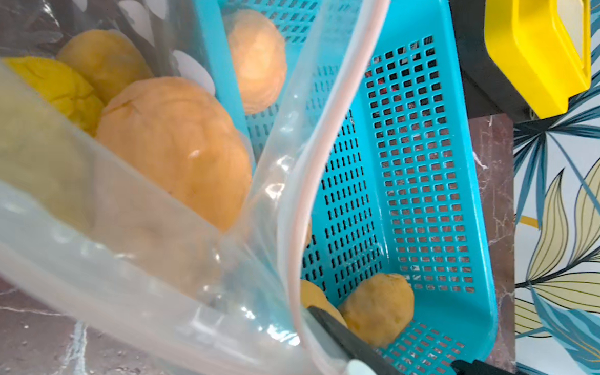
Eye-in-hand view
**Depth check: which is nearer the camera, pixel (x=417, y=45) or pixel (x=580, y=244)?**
Pixel (x=417, y=45), by the look of it.

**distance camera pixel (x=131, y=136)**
Roughly 13.2 cm.

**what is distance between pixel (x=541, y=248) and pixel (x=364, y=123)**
Around 53.5 cm, point to point.

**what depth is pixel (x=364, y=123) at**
The camera is 39.2 cm from pixel (x=364, y=123).

